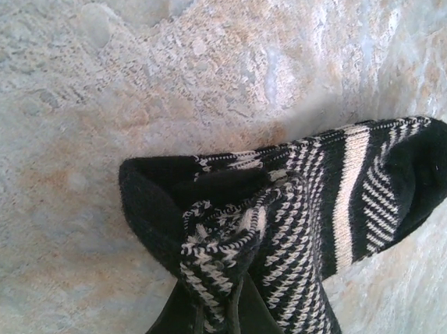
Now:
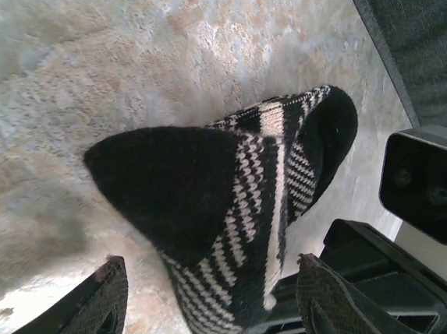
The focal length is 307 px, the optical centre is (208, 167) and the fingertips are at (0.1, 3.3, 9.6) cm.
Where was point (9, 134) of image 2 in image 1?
[154, 73]
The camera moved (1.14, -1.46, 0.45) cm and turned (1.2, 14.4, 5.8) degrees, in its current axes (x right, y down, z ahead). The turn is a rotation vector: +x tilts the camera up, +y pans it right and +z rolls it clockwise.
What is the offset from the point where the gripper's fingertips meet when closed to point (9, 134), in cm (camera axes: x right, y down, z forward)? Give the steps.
Same point in image 1: (154, 73)
Lens distortion: small
Without the rotation = (154, 73) rotated by (-1.2, -14.4, -5.8) degrees = (60, 83)
Shift in x = 60 − 9 = 51 px
Pixels from centre = 60 − 208 = -148 px
Depth = (focal length × move right − pixels from centre × move ahead) ÷ shift = (307 × 1.14 − (-148) × 0.45) ÷ 51 = (349.98 − (-66.6)) ÷ 51 = 416.58 ÷ 51 = 8.2 cm
Right of the camera = (x − centre x) × depth ÷ focal length = (9 − 208) × 8.2 ÷ 307 = -5.3 cm
Down from the camera = (y − centre y) × depth ÷ focal length = (134 − 167) × 8.2 ÷ 307 = -0.9 cm
From the fingertips = (right, down, depth) − fingertips = (-5.3, -0.9, 8.2) − (0.1, 3.3, 9.6) = (-5.4, -4.2, -1.4) cm
If I closed now, would that point be between the fingertips? no
